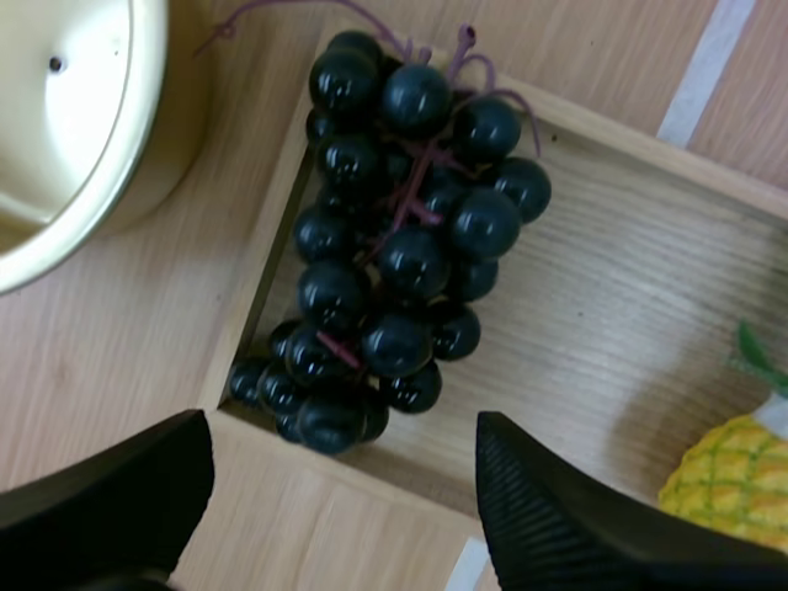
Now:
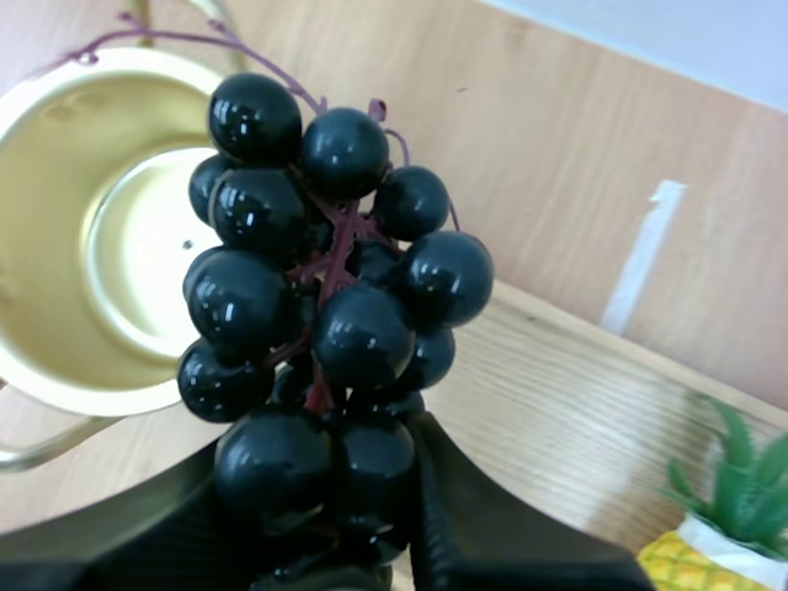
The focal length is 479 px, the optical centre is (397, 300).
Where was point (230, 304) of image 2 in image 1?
moved
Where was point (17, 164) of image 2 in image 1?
out of view
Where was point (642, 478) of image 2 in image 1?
[700, 350]
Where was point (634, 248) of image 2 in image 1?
[713, 20]
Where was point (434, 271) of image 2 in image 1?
moved
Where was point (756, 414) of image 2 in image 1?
out of view
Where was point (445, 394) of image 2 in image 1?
hidden
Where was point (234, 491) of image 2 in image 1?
on the gripper
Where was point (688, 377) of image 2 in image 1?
out of view
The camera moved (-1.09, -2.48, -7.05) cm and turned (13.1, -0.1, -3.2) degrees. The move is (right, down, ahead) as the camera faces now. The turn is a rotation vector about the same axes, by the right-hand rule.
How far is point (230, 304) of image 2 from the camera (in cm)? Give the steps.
In image 1: it moved, so can't triangulate
Depth ≈ 8.8 cm
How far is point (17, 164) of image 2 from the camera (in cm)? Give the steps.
In image 1: out of view, so can't triangulate
Depth ≈ 22.7 cm
